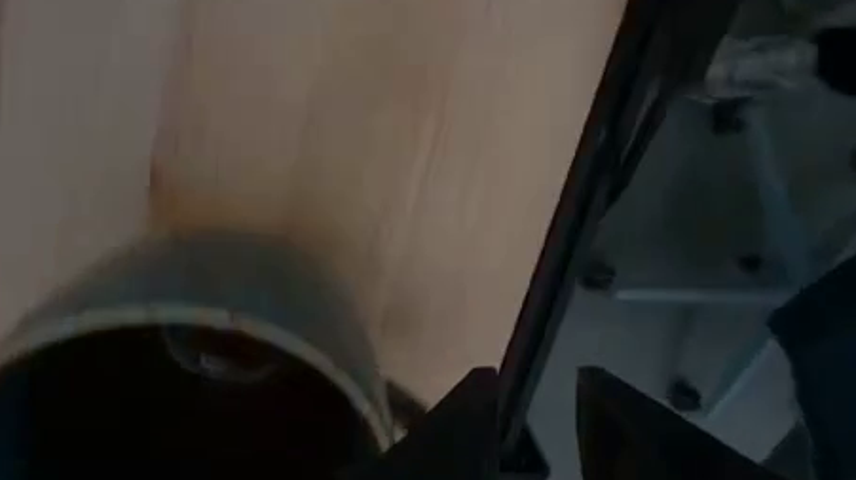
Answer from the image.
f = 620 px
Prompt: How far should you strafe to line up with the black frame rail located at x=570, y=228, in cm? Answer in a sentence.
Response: The sideways correction needed to align the end effector with the black frame rail located at x=570, y=228 is 2.5cm to the right.

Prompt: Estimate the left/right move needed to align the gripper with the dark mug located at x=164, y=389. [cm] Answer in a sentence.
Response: Lining my fingers up with the dark mug located at x=164, y=389 takes a sideways move of 13.0cm to the left.

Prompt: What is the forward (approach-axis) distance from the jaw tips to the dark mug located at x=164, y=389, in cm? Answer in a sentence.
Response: In the pointing direction, the distance still to close between the jaws and the dark mug located at x=164, y=389 is 10.3cm.

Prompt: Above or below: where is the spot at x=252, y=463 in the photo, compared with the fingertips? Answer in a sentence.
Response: The spot at x=252, y=463 appears below the fingertips in the photo.

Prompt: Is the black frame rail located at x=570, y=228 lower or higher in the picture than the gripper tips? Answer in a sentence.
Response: In the picture, the black frame rail located at x=570, y=228 appears higher than the gripper tips.

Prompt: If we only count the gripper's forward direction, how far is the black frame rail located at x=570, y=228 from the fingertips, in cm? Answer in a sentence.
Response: To be level with the black frame rail located at x=570, y=228, the gripper must still advance 16.2cm.

